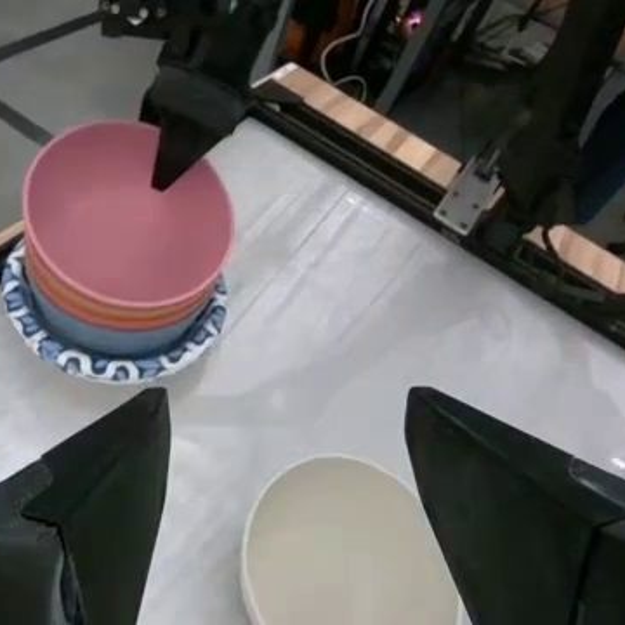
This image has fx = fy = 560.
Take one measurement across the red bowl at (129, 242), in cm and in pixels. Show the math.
True size ≈ 15.2 cm
Opposite edges: (25, 216), (231, 216)
Size in the image = 231 - 25 = 206 px
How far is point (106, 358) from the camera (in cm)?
44.2
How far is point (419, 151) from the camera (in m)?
0.857
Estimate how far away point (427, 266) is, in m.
0.700
